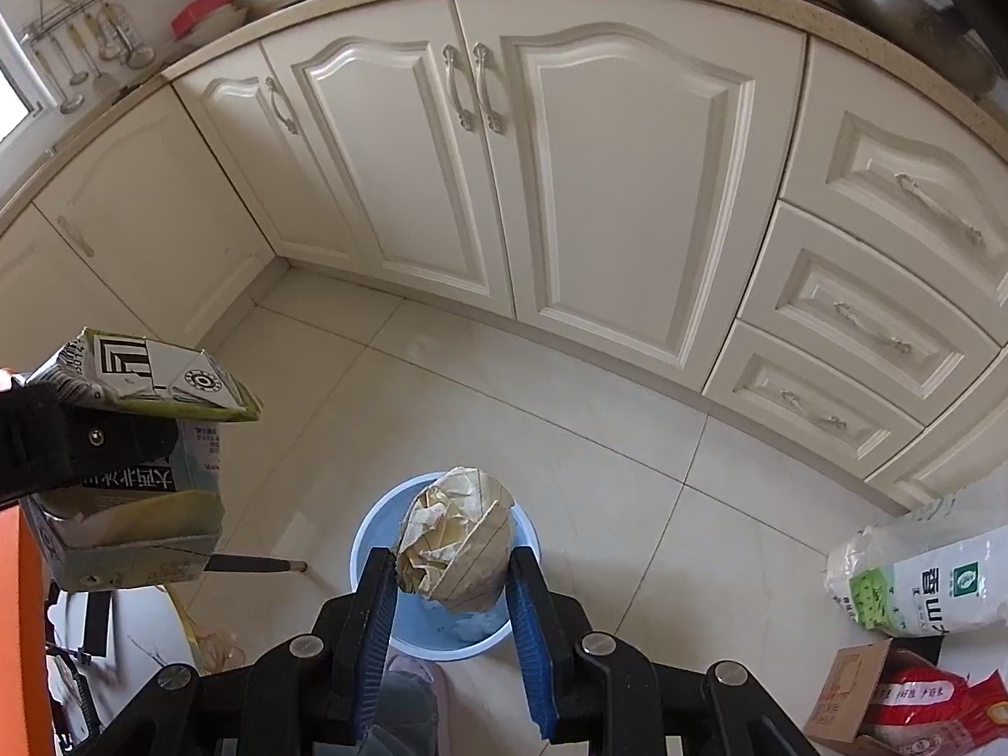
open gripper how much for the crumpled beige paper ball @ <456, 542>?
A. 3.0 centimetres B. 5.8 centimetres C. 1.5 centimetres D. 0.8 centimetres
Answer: A. 3.0 centimetres
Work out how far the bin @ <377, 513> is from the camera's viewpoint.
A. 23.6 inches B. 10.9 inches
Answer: A. 23.6 inches
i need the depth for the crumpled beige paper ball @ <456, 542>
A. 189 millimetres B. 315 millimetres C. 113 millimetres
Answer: C. 113 millimetres
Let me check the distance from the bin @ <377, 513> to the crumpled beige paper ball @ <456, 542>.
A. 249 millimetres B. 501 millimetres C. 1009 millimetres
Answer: B. 501 millimetres
